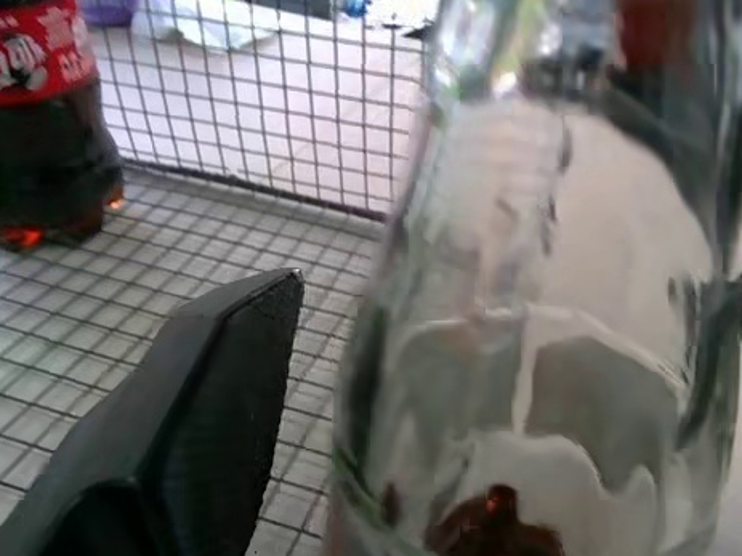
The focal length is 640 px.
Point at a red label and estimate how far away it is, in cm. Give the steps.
Position in the image: (20, 55)
Edge pixels: (7, 10), (25, 102)
Apparent span = sqrt((25 - 7)^2 + (102 - 10)^2) = 94 px
Actual span ≈ 3.2 cm
Distance = focal length * actual span / apparent span = 640 * 3.2 / 94 = 21.8 cm
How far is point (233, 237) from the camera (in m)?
0.292
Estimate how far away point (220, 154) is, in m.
0.351
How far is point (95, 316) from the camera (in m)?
0.241
